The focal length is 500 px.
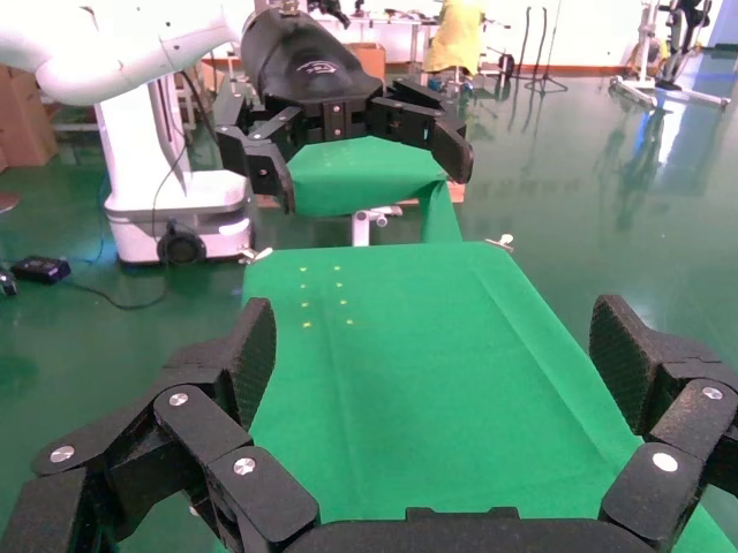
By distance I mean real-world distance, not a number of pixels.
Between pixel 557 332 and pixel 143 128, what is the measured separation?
1.746 meters

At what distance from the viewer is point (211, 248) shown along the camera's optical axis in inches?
84.85

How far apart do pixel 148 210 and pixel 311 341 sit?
1480 mm

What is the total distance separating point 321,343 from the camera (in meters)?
0.846

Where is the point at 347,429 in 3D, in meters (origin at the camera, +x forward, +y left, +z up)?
(0.689, 0.028, -0.209)

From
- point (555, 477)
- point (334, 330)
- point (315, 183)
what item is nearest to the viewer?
point (555, 477)

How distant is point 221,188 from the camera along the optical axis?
7.077 ft

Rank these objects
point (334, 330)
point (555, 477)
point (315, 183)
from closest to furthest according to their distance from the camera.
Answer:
point (555, 477), point (334, 330), point (315, 183)

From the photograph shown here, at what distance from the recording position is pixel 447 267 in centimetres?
104.1

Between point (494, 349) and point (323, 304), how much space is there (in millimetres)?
323

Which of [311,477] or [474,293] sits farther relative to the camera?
[474,293]

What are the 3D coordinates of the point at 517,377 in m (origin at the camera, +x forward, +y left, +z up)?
(0.763, -0.230, -0.156)

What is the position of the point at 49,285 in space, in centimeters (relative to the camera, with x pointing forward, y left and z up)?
(219.5, 134.2, -3.7)

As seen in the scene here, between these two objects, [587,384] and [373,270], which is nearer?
[587,384]

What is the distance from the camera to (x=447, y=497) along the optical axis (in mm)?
597

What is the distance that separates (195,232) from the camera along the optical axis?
211.3 cm

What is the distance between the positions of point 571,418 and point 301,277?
57.3cm

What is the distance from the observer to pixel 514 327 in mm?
867

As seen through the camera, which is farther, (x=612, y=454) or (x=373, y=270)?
(x=373, y=270)

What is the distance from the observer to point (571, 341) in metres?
0.827

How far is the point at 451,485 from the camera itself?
61.0cm

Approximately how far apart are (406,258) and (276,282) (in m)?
0.277

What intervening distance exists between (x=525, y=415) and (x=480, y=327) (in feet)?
0.670
